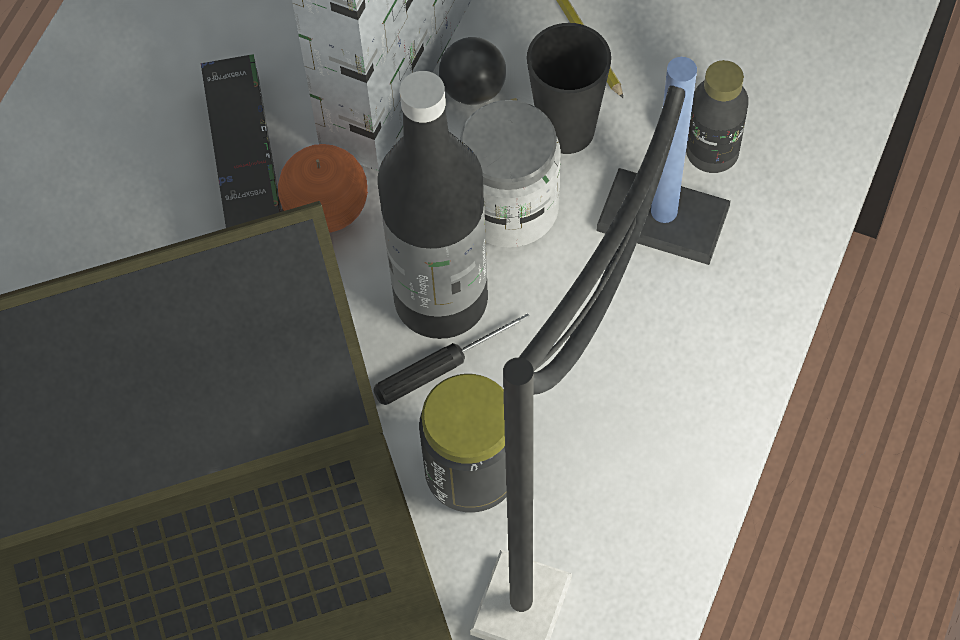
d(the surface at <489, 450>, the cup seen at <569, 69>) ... 1.2 feet
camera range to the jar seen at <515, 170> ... 4.8 feet
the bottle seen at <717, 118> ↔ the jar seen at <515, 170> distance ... 0.6 feet
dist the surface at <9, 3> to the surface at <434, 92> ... 4.4 feet
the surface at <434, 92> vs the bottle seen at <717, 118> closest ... The surface at <434, 92>
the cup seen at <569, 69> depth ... 5.2 feet
